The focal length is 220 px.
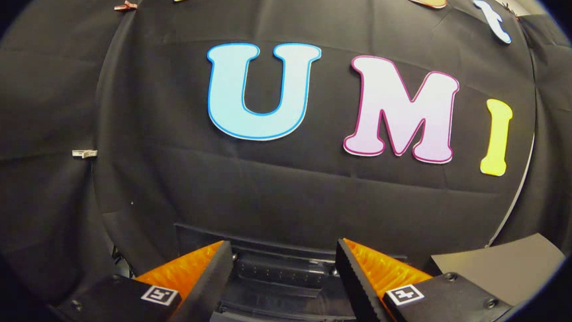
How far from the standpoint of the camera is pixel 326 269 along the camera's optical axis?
0.871 feet

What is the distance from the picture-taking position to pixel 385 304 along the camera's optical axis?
0.213 feet

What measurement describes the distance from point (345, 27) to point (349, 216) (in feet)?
2.064

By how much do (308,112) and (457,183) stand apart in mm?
529

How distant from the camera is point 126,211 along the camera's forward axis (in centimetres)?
69.6

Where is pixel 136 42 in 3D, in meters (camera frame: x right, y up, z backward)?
(-0.597, 0.528, -0.571)

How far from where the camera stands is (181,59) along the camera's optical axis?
56.5 cm

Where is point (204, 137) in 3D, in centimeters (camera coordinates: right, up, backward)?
(-23.8, 7.7, -59.7)

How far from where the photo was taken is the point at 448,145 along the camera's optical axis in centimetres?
50.8

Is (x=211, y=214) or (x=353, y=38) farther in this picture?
(x=211, y=214)

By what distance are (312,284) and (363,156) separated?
0.397 metres

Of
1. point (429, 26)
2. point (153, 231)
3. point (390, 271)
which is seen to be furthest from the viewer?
point (153, 231)

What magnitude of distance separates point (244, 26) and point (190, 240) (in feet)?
2.139

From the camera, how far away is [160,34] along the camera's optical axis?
55.7 centimetres

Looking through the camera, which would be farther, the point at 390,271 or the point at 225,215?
the point at 225,215

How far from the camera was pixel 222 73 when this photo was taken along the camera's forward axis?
21.94 inches

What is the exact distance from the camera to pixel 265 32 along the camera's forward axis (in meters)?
0.522

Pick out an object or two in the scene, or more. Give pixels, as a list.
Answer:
- dark top-loading washing machine (283,298)
